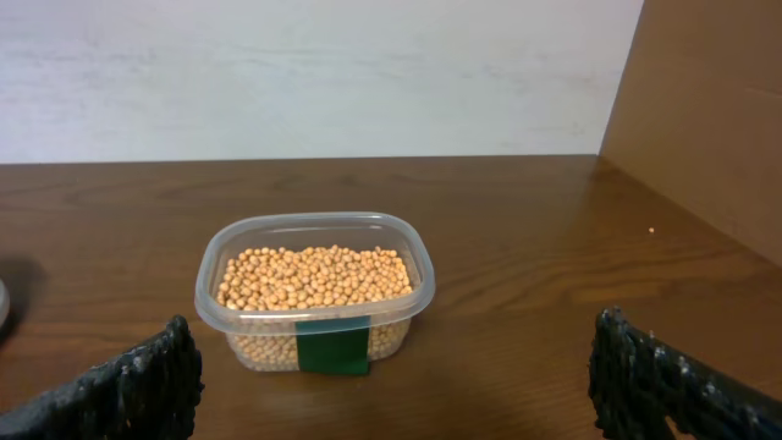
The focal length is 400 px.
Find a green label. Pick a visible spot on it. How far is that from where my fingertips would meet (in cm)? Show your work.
Where the fingertips would meet: pixel (386, 363), depth ~ 9.5 cm
Green label: pixel (332, 350), depth ~ 25.9 cm
Forward = object depth - fingertip depth = 25.9 - 9.5 = 16.4 cm
Right of the fingertips ~ -3.5 cm
Down from the fingertips ~ 5.2 cm
Straight-line distance = sqrt(forward**2 + right**2 + down**2) = sqrt(16.4**2 + (-3.5)**2 + 5.2**2) = 17.6 cm
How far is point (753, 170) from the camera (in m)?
0.458
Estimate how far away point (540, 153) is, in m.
0.674
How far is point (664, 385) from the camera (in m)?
0.073
